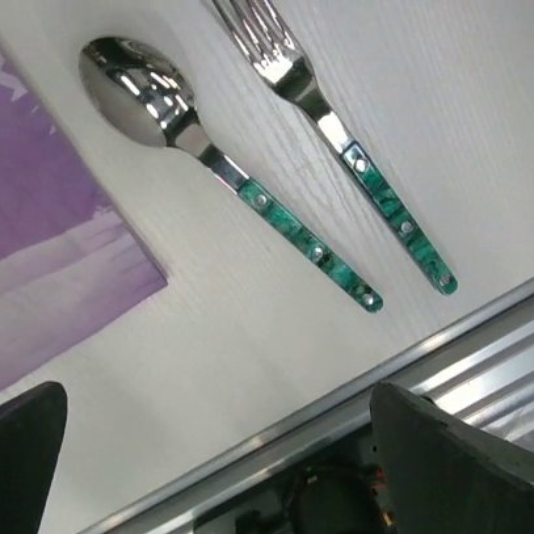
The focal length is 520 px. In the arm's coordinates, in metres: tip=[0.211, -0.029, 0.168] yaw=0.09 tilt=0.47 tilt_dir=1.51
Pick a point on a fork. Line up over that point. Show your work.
Fork: pixel (253, 22)
Spot straight below the gripper: (198, 245)
Offset right in the image ≈ 0.027 m
Offset up in the image ≈ 0.112 m
Image right, in the arm's axes = (cos(yaw), sin(yaw)) = (cos(0.09), sin(0.09)) = (0.996, 0.090)
Image up, in the arm's axes = (-sin(yaw), cos(yaw)) = (-0.090, 0.996)
Move = offset right * image right + offset up * image up = 0.027 * (0.996, 0.090) + 0.112 * (-0.090, 0.996) = (0.017, 0.114) m
New position = tip + move = (0.211, -0.029) + (0.017, 0.114) = (0.228, 0.085) m
Distance to move = sqrt(0.017^2 + 0.114^2) = 0.115 m
Already lined up (within 0.02 m)? 0.115 >= 0.02, so no
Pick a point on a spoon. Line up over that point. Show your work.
Spoon: pixel (134, 85)
Spot straight below the gripper: (198, 245)
Offset right in the image ≈ -0.029 m
Offset up in the image ≈ 0.082 m
Image right, in the arm's axes = (cos(yaw), sin(yaw)) = (cos(0.09), sin(0.09)) = (0.996, 0.090)
Image up, in the arm's axes = (-sin(yaw), cos(yaw)) = (-0.090, 0.996)
Move = offset right * image right + offset up * image up = -0.029 * (0.996, 0.090) + 0.082 * (-0.090, 0.996) = (-0.036, 0.079) m
New position = tip + move = (0.211, -0.029) + (-0.036, 0.079) = (0.175, 0.050) m
Distance to move = sqrt((-0.036)^2 + 0.079^2) = 0.087 m
Already lined up (within 0.02 m)? 0.087 >= 0.02, so no
